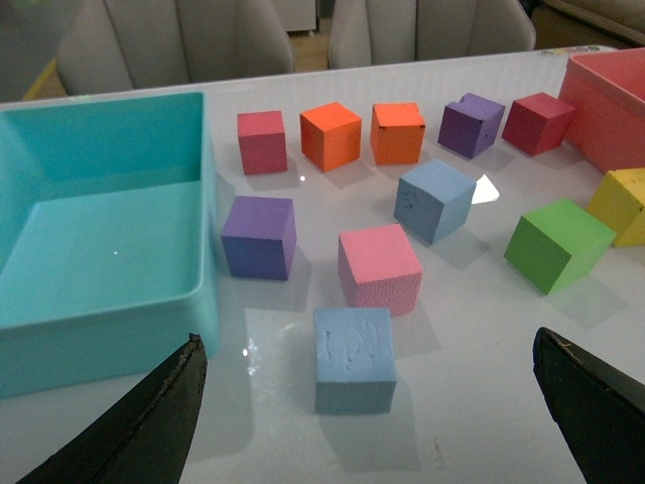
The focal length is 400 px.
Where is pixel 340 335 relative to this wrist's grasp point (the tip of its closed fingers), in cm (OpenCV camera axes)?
(0.4, 4.3, 19.6)

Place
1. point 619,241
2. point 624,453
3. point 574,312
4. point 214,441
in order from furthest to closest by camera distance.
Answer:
point 619,241
point 574,312
point 214,441
point 624,453

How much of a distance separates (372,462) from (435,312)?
152 mm

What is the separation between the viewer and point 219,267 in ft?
1.398

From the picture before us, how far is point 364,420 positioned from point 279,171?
346mm

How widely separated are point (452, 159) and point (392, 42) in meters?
0.557

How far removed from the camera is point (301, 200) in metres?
0.508

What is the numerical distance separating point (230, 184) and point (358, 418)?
344 millimetres

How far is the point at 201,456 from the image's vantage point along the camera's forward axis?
0.975 ft

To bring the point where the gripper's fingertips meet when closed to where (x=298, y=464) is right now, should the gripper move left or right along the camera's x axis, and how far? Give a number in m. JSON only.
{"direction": "left", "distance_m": 0.026}

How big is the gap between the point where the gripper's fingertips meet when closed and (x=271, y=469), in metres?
0.239

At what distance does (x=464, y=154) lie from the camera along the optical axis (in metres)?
0.566

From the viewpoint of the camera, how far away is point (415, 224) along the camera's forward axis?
1.469ft

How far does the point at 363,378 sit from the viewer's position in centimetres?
27.6

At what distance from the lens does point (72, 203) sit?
19.85 inches

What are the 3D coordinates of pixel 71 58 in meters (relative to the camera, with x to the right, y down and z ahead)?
(-0.492, -0.370, 0.779)

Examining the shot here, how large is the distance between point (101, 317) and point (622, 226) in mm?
501

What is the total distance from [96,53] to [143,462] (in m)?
0.960

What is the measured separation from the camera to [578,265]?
0.378 metres

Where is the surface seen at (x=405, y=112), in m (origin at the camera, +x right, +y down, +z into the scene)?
(0.111, -0.180, 0.533)

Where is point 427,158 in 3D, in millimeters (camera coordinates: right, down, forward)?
(149, -126, 567)

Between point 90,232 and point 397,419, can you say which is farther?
point 90,232

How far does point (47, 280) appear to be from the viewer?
0.415 m

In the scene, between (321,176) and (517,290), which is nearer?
(517,290)

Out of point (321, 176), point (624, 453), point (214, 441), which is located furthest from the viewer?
point (321, 176)

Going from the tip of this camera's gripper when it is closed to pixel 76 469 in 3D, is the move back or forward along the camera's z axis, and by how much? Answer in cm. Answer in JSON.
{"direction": "back", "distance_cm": 4.1}
